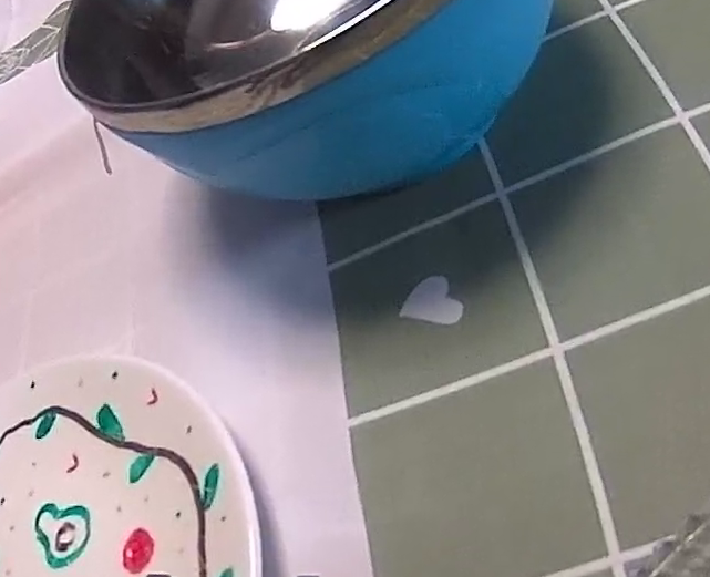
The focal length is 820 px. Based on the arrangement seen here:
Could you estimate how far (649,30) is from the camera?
0.210 meters

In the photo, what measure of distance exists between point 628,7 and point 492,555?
0.154 meters

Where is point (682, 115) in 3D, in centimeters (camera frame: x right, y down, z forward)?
(8.1, -4.4, 19.1)

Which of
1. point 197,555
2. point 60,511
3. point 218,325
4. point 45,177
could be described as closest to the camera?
point 197,555

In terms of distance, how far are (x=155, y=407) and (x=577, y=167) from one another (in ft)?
0.381

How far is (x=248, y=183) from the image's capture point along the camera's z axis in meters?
0.188

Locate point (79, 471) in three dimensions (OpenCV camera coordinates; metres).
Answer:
(-0.066, 0.044, 0.190)

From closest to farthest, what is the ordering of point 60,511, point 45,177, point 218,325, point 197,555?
point 197,555, point 60,511, point 218,325, point 45,177

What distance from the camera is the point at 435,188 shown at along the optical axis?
21.4cm

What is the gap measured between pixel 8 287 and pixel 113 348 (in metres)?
0.073

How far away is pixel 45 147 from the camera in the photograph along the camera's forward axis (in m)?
0.323

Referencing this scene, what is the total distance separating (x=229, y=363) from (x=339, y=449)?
44 mm

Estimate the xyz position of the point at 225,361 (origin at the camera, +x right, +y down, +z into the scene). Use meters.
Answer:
(-0.033, 0.019, 0.213)

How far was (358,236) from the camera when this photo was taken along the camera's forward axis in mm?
217

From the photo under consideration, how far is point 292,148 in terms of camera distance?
17.3cm

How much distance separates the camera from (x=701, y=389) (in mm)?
154

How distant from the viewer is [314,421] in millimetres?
191

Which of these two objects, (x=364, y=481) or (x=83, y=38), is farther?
(x=83, y=38)

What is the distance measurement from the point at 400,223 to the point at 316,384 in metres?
0.048

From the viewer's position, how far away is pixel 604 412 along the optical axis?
0.161 metres

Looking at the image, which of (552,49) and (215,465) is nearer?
(215,465)

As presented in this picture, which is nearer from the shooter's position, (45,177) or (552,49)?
(552,49)

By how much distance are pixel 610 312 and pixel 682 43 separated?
0.273ft
